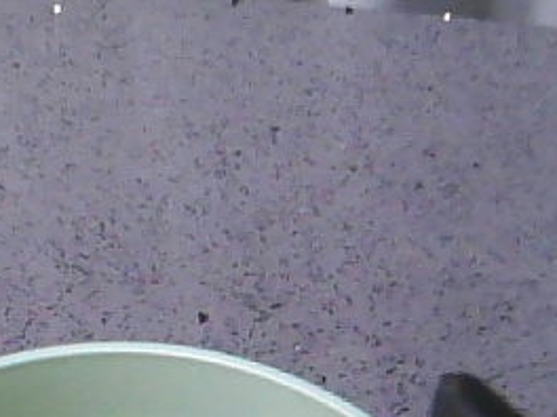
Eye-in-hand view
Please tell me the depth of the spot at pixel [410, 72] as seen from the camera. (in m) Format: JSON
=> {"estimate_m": 0.515}
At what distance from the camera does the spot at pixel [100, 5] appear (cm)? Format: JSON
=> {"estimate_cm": 58.7}
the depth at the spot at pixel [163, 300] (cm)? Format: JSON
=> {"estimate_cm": 40.8}
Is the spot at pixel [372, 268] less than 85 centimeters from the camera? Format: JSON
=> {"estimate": true}
